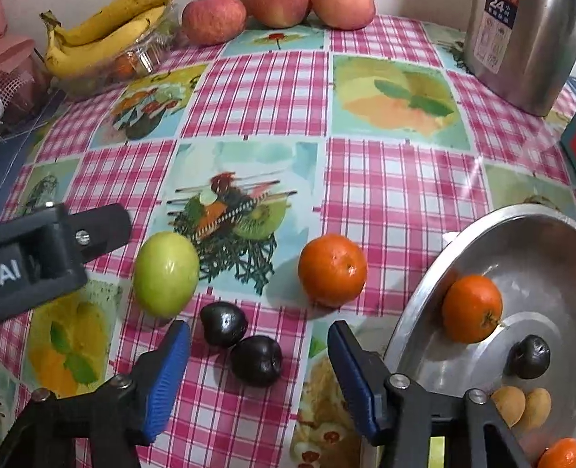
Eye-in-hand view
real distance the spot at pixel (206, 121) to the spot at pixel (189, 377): 198 millimeters
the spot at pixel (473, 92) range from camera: 211 millimeters
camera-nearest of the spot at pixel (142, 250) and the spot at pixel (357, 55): the spot at pixel (142, 250)
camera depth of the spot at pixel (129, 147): 228 millimeters
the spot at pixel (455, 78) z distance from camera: 220 millimeters
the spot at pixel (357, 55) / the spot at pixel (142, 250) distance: 261 millimeters
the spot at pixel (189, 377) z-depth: 146 millimeters
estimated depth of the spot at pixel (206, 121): 224 millimeters
